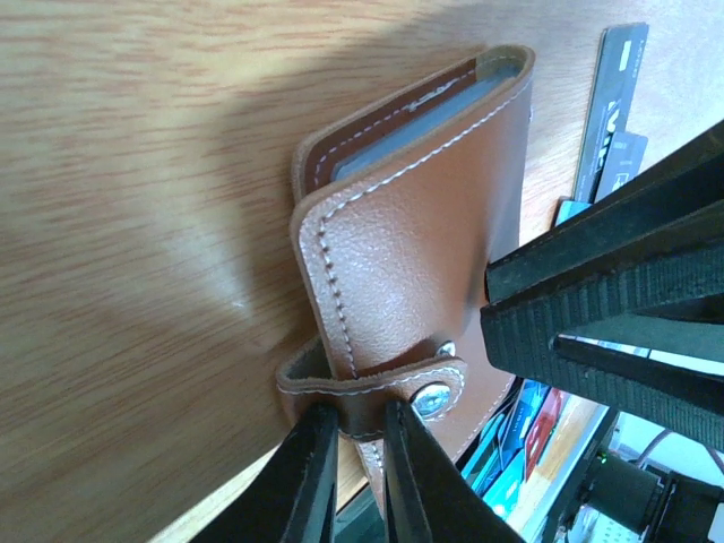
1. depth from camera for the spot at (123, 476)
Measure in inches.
Approx. 2.8 in
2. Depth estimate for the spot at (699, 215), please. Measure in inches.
Approx. 3.1 in
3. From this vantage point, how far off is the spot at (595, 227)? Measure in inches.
Approx. 4.3 in
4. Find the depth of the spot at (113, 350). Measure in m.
Approx. 0.062 m
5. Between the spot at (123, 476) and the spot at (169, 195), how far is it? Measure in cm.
Approx. 4.6 cm
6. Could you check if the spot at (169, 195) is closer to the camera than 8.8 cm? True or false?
True
